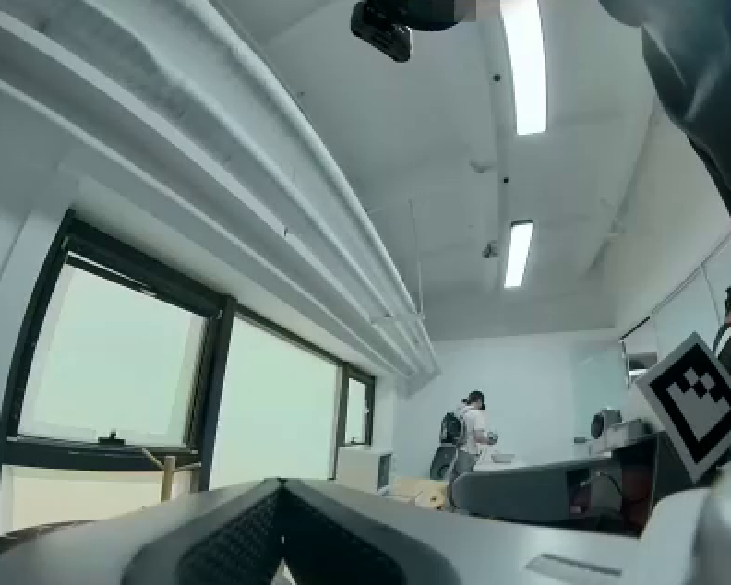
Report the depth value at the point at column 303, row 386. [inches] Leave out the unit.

84.5

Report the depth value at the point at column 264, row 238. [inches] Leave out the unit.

54.5

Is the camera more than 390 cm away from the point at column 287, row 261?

Nope.

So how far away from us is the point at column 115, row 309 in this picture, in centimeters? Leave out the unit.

86.6

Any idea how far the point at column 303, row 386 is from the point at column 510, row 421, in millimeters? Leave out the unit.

3251

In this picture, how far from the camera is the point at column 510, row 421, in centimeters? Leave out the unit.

374.1

